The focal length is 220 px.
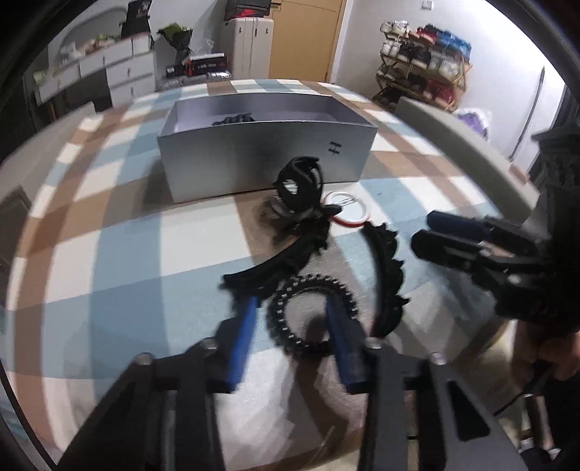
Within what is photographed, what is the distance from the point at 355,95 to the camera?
49.9cm

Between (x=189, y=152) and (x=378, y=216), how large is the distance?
167 mm

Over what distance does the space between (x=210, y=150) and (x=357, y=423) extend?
20.0cm

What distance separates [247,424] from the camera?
8.6cm

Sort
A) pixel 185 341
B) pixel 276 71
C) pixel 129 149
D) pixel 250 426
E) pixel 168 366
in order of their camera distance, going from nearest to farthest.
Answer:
pixel 168 366, pixel 250 426, pixel 185 341, pixel 129 149, pixel 276 71

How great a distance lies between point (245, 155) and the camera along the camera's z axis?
0.519ft

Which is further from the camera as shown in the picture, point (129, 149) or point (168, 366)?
point (129, 149)

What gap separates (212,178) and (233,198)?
2.6 centimetres

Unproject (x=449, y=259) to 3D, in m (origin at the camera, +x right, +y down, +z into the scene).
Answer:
(0.091, 0.007, 0.104)

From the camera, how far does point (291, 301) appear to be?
133 millimetres

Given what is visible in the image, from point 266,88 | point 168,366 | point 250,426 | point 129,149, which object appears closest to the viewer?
point 168,366

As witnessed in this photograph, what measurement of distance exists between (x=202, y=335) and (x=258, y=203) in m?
0.11

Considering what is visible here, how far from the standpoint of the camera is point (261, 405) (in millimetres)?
94

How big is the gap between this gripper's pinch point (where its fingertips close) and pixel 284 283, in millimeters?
15

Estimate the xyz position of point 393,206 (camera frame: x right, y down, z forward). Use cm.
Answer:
(10.3, -4.1, 20.4)

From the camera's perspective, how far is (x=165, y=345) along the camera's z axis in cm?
10.5

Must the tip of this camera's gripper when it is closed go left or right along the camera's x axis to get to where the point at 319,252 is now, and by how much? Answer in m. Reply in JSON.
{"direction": "right", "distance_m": 0.021}

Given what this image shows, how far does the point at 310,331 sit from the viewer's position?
4.85 inches

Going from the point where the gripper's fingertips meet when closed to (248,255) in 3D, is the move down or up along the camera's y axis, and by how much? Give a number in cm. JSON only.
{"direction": "up", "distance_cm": 2.9}

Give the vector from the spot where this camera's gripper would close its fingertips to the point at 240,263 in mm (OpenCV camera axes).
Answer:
(-33, -24, 15)

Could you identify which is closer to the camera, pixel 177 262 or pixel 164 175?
pixel 177 262

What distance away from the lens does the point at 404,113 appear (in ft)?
1.44

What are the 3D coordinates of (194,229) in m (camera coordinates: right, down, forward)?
(-0.073, -0.013, 0.157)

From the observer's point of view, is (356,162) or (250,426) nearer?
(250,426)

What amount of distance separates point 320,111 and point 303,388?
277 millimetres

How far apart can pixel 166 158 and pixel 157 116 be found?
0.27 m

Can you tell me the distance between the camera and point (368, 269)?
0.15 m
